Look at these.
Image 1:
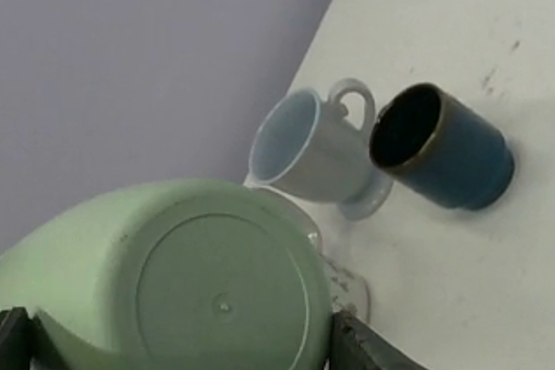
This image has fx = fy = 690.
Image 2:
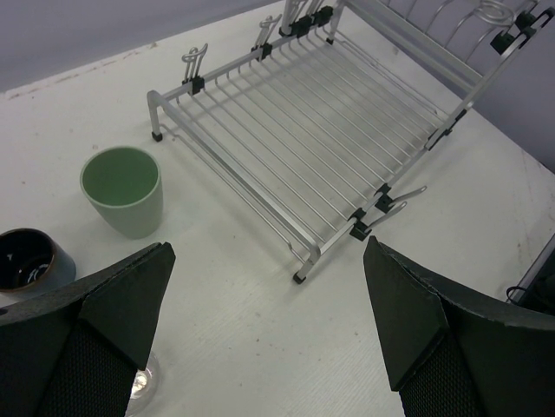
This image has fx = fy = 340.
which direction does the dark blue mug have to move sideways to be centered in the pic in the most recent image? right
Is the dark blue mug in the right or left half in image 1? right
